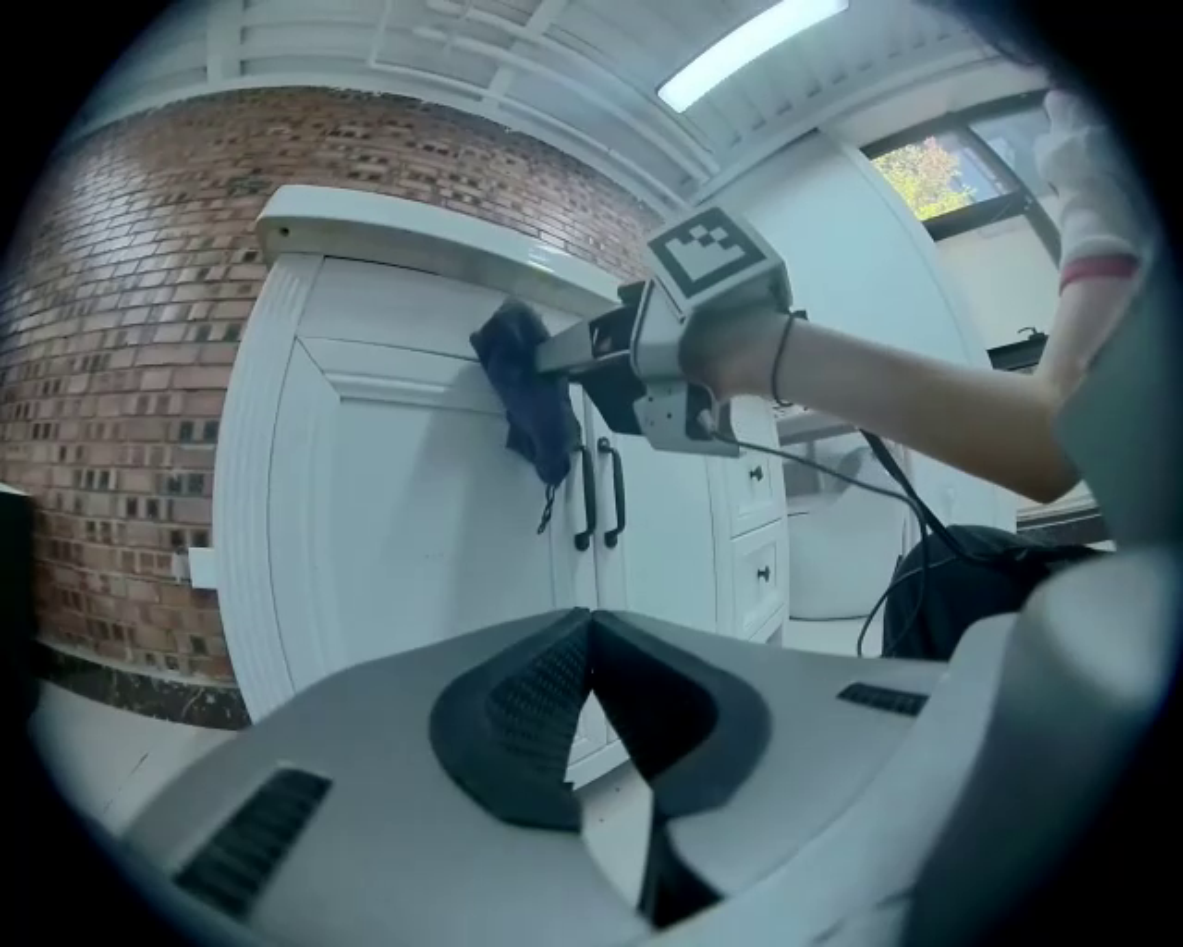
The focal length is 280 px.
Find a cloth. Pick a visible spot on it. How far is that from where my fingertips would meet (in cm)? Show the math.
Where the fingertips would meet: pixel (607, 597), depth ≈ 11.0 cm
Cloth: pixel (522, 396), depth ≈ 22.3 cm
Forward = object depth − fingertip depth = 22.3 − 11.0 = 11.3 cm
Right of the fingertips ≈ -6.3 cm
Down from the fingertips ≈ -11.4 cm
Total distance = √(forward² + right² + down²) = √(11.3² + (-6.3)² + (-11.4)²) = 17.2 cm
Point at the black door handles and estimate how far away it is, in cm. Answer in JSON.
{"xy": [590, 500], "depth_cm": 28.9}
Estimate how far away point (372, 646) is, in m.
0.17
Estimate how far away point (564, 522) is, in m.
0.29
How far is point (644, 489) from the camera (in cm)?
36.5
